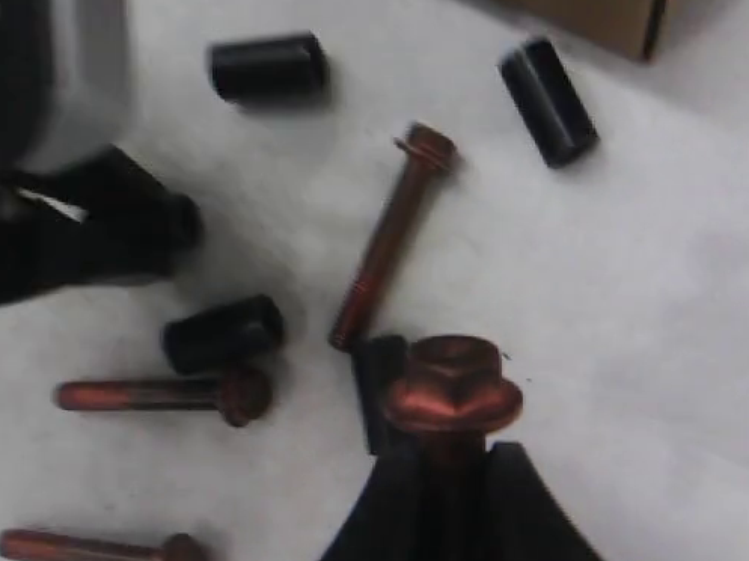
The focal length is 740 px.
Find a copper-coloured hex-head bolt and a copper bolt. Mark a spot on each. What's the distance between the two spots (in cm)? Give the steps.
Copper-coloured hex-head bolt: at (241, 395), depth ≈ 23.9 cm
Copper bolt: at (452, 397), depth ≈ 9.6 cm
Offset across the image ≈ 7.1 cm
Depth offset = 23.9 - 9.6 = 14.3 cm
Total distance = √(offset across the image² + depth offset²) = √(7.1² + 14.3²) = 16.0 cm
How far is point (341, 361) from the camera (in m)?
0.25
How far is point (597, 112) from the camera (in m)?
0.25
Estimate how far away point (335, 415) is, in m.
0.25
